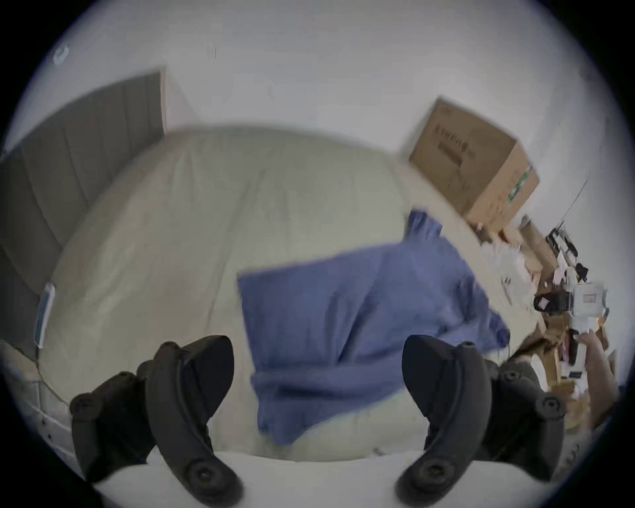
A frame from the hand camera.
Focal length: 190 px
The range from the camera to the surface at (383, 169) is 75 cm.
Between the surface at (420, 230) and the surface at (327, 229), the lens is nearest to the surface at (327, 229).
With the surface at (339, 259) set to zero depth, the surface at (419, 220) sits at 16 cm.
The actual distance between the surface at (420, 230) and the surface at (234, 212) is close to 51 cm.
Measured point to point, the surface at (327, 229) and the surface at (232, 341) are 29 cm apart.
